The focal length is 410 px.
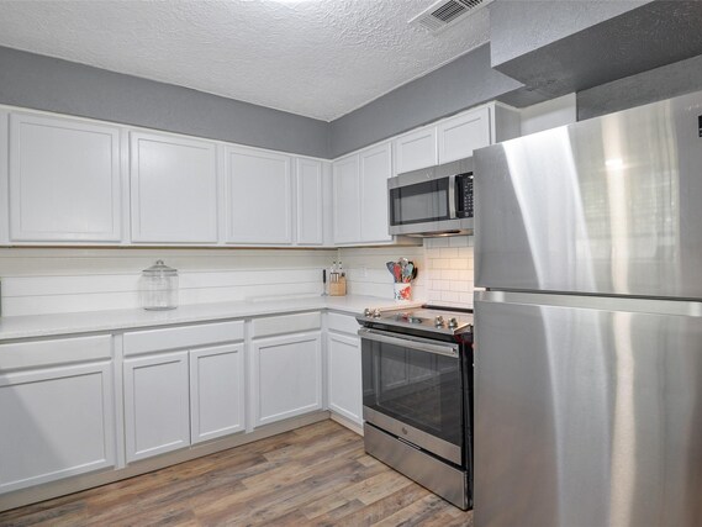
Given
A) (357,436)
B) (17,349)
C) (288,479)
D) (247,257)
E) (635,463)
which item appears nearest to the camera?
(635,463)

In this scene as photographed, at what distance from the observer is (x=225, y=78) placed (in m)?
2.66

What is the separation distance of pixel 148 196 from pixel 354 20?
65.8 inches

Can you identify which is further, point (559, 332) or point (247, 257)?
point (247, 257)

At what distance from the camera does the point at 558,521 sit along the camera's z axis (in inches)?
57.6

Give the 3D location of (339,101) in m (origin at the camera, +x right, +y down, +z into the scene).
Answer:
(-0.09, -1.24, 3.11)

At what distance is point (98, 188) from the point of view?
2.45 meters

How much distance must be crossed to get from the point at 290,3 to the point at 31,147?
5.53 ft

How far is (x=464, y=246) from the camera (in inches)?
110

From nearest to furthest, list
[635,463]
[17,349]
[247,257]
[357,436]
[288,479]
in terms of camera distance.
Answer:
[635,463] → [17,349] → [288,479] → [357,436] → [247,257]

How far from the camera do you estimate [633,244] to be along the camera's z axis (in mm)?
1304

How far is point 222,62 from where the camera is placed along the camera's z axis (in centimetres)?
244

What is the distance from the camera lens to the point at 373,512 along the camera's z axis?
201 centimetres

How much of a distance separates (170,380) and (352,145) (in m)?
2.20

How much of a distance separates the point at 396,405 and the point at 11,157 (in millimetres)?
2607

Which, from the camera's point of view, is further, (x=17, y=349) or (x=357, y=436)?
(x=357, y=436)

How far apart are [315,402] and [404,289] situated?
108cm

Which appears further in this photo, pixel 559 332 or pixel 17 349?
pixel 17 349

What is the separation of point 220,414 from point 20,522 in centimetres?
105

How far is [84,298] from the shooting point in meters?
2.64

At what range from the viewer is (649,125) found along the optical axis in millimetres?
1274

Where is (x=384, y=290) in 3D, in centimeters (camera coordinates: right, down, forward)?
(28, 23, 343)

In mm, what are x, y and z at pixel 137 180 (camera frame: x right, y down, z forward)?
(-1395, -539, 2586)
